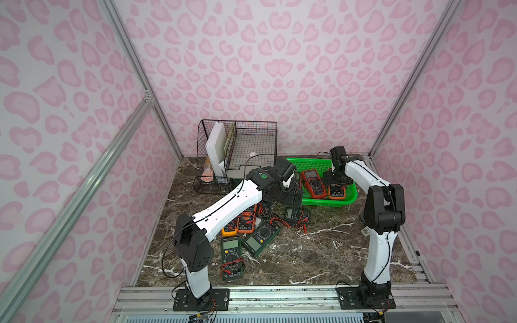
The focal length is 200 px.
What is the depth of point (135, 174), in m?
0.881
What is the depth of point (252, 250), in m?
0.845
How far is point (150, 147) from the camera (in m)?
0.990
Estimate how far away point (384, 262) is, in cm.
61.7
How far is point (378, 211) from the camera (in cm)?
56.8
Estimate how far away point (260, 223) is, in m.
0.953
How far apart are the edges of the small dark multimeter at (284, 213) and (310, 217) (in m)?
0.123
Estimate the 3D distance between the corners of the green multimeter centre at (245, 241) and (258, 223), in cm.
9.8
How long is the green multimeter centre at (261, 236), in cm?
15.0
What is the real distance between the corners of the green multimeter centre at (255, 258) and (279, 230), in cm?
15.6
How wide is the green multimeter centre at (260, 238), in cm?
8.5
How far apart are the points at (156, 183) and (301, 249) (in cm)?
79.1
